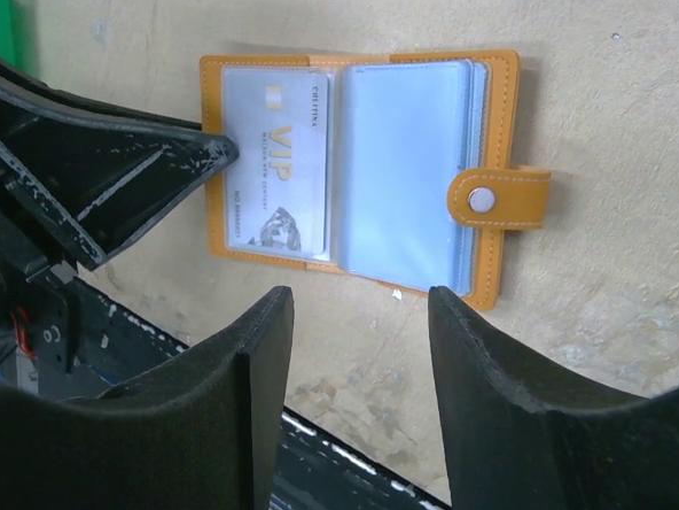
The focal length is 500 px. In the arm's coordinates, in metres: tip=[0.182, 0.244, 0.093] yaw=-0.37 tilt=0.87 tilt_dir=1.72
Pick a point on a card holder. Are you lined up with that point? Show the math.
Card holder: pixel (393, 208)
Going straight down, the gripper lands at: (446, 256)
Error right in the picture ≈ -0.024 m
Error up in the picture ≈ 0.020 m
Picture right, in the arm's axes = (cos(yaw), sin(yaw)) = (cos(-0.37), sin(-0.37)) = (0.932, -0.362)
Picture up, in the arm's axes = (-sin(yaw), cos(yaw)) = (0.362, 0.932)
Move = error right × picture right + error up × picture up = -0.024 × (0.932, -0.362) + 0.020 × (0.362, 0.932) = (-0.015, 0.027) m
New position = tip + move = (0.182, 0.244) + (-0.015, 0.027) = (0.167, 0.271) m
Distance to move = √((-0.015)² + 0.027²) = 0.031 m
Lined up (within 0.02 m)? 0.031 ≥ 0.02, so no
